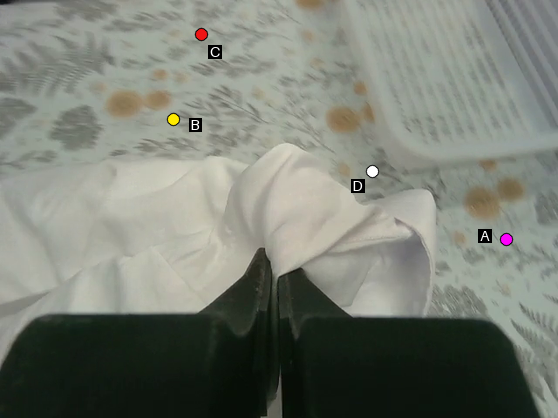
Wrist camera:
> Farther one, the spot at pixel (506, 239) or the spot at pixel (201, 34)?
spot at pixel (201, 34)
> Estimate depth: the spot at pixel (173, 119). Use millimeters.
401
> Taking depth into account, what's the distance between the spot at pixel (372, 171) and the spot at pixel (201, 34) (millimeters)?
288
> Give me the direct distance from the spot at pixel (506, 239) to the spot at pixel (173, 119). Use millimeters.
394
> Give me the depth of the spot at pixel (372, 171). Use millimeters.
385
